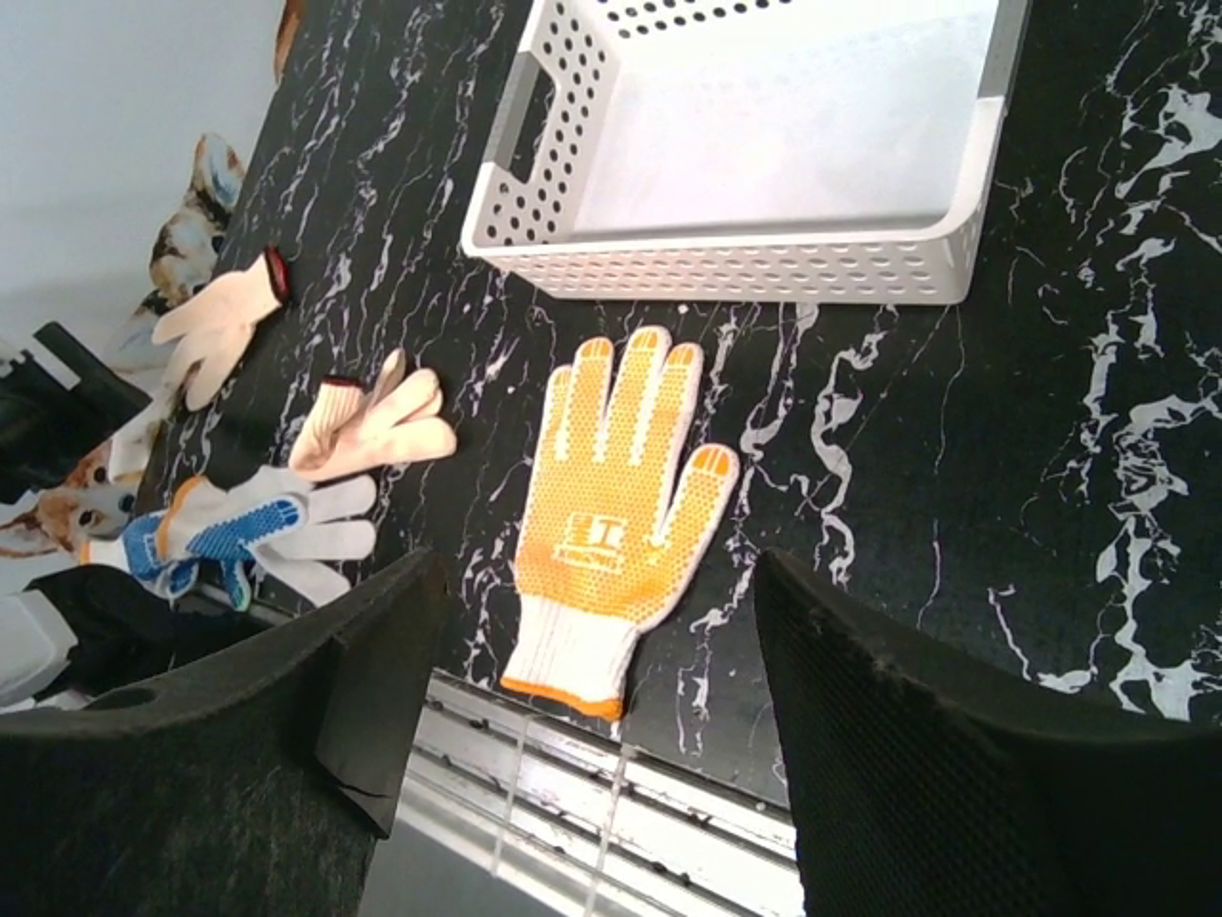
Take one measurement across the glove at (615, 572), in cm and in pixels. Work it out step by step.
Actual size ≈ 22.9 cm
Edge pixels: (589, 713), (662, 328)
Apparent size = sqrt((662 - 589)^2 + (713 - 328)^2) = 392 px
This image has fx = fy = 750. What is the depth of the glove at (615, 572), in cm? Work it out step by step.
Distance from the camera = focal length * actual size / apparent size = 750 * 22.9 / 392 = 43.8 cm
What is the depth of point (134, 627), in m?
0.516
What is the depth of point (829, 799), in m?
0.101
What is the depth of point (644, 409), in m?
0.451
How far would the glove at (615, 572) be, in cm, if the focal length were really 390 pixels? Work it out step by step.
Distance from the camera = focal length * actual size / apparent size = 390 * 22.9 / 392 = 22.8 cm
